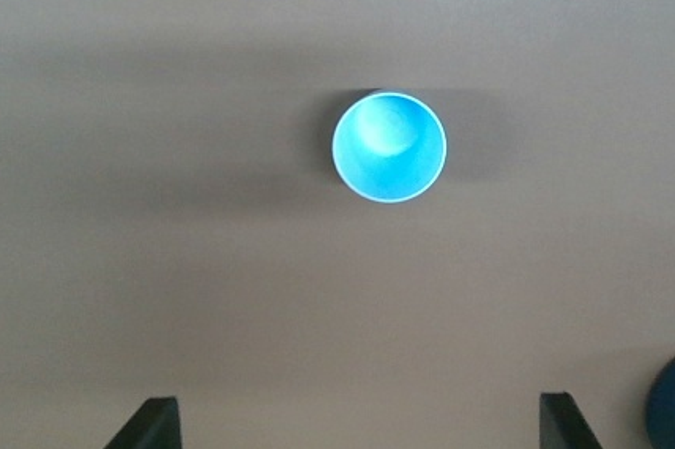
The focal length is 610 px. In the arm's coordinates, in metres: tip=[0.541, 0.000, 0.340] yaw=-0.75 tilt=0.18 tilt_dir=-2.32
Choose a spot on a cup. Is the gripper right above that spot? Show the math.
Cup: at (390, 145)
Where the gripper would land: (383, 135)
Error right in the image ≈ 0.005 m
Error up in the image ≈ -0.009 m
Image right, in the arm's axes = (cos(yaw), sin(yaw)) = (cos(-0.75), sin(-0.75)) = (0.732, -0.682)
Image up, in the arm's axes = (-sin(yaw), cos(yaw)) = (0.682, 0.732)
Move = error right * image right + error up * image up = 0.005 * (0.732, -0.682) + (-0.009) * (0.682, 0.732) = (-0.002, -0.010) m
New position = tip + move = (0.541, 0.000) + (-0.002, -0.010) = (0.539, -0.010) m
Distance to move = sqrt((-0.002)^2 + (-0.010)^2) = 0.010 m
Lined up (within 0.02 m)? 0.010 < 0.02, so yes
